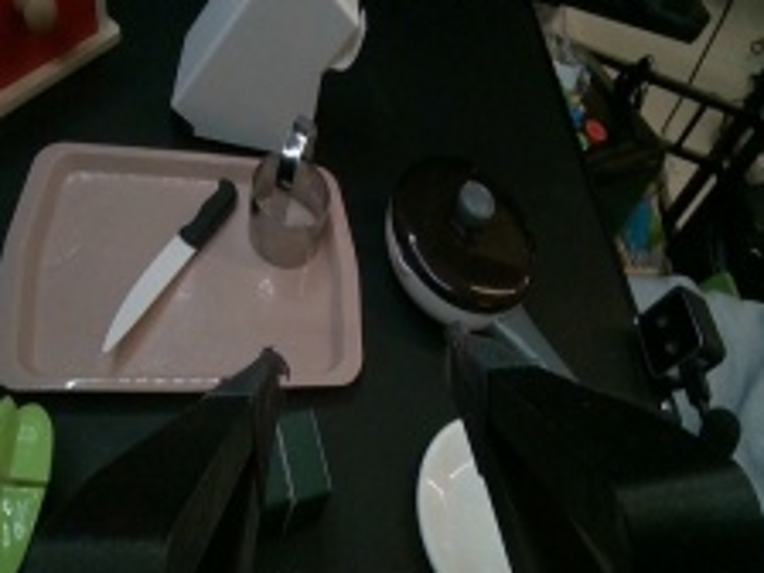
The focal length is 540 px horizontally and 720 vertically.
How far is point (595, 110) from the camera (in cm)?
92.8
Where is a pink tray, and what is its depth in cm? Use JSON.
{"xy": [90, 219], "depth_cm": 37.3}
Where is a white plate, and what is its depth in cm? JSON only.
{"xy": [462, 537], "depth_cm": 32.3}
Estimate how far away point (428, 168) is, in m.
0.416
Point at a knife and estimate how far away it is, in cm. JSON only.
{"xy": [213, 213], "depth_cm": 38.7}
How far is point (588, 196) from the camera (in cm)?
52.6
